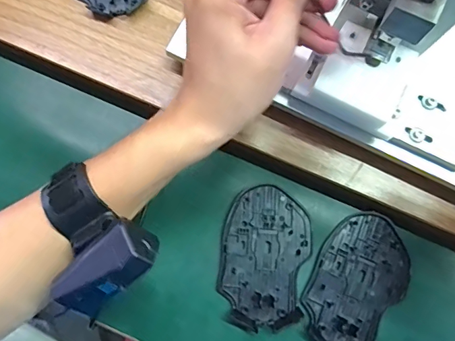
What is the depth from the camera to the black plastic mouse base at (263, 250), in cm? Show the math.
Opposite edges: (272, 184), (257, 332)
True size parallel to the image plane ~ 12.6 cm
Size in pixels = sqrt((272 - 257)**2 + (332 - 184)**2) = 149 px
Focal length ~ 430 px
Depth = focal length * true size / size in pixels = 430 * 12.6 / 149 = 36.4 cm
